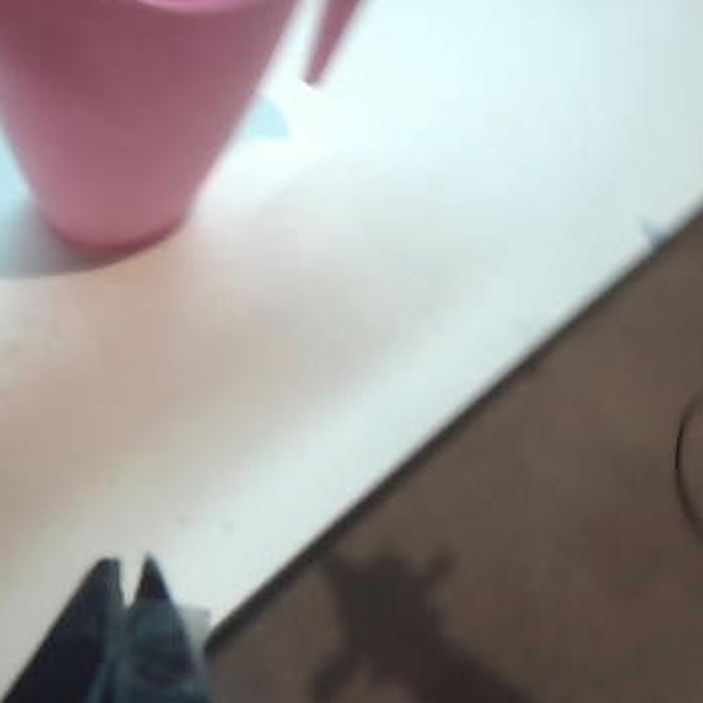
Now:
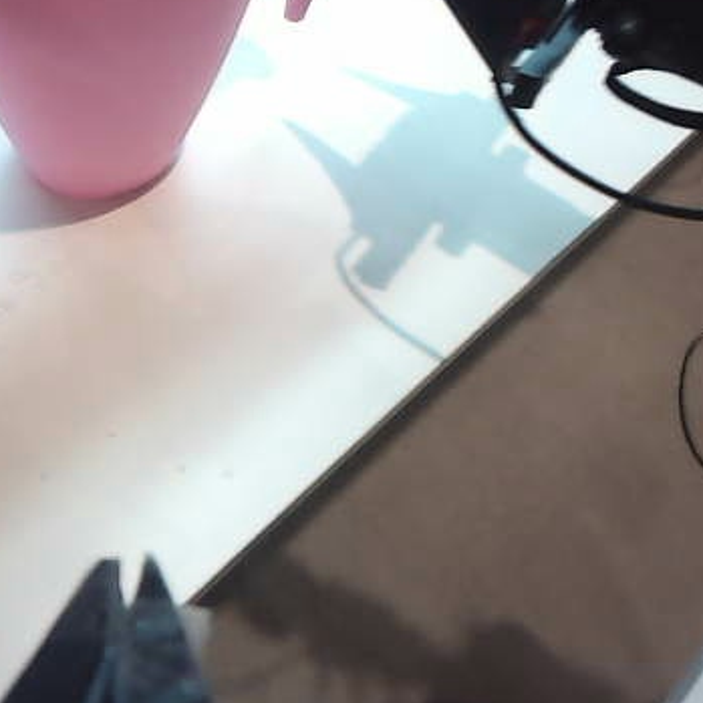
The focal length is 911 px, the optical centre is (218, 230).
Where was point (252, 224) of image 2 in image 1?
[262, 277]
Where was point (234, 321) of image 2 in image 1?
[241, 374]
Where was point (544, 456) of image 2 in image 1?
[540, 516]
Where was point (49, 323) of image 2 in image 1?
[58, 369]
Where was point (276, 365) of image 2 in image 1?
[282, 420]
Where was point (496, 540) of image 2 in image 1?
[489, 601]
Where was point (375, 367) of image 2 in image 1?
[380, 426]
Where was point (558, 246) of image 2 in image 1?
[564, 311]
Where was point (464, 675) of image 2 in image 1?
out of view
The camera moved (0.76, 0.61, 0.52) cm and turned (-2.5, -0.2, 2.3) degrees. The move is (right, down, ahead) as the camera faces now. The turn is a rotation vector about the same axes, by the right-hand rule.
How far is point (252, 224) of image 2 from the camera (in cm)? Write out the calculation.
Match in image 1: (262, 277)
Lens distortion: small
Corrected for the turn = (262, 277) rotated by (2.5, 0.2, -2.3) degrees = (266, 235)
Parallax in x = 266 - 252 = 14 px
Pixels from centre = 266 - 218 = 48 px
Depth = (focal length * move right - pixels from centre * move ahead) / parallax = (911 * 0.76 - 48 * 0.52) / 14 = (692.36 - 24.96) / 14 = 667.4 / 14 = 47.7 cm
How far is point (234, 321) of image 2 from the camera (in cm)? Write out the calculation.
Match in image 1: (241, 374)
Lens distortion: small
Corrected for the turn = (241, 374) rotated by (2.5, 0.2, -2.3) degrees = (249, 332)
Parallax in x = 249 - 234 = 15 px
Pixels from centre = 249 - 218 = 31 px
Depth = (focal length * move right - pixels from centre * move ahead) / parallax = (911 * 0.76 - 31 * 0.52) / 15 = (692.36 - 16.12) / 15 = 676.24 / 15 = 45.1 cm
